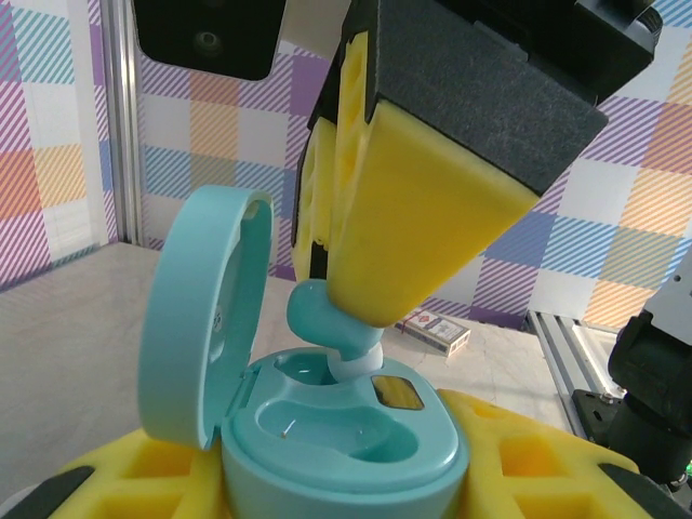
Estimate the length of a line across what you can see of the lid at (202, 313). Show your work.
Real size ≈ 3.6 cm
Endpoints: (177, 442), (228, 187)
Apparent size = sqrt((228 - 177)^2 + (442 - 187)^2) = 260 px
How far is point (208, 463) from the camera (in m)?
0.062
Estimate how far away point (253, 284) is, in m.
0.094
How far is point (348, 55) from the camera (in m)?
0.103
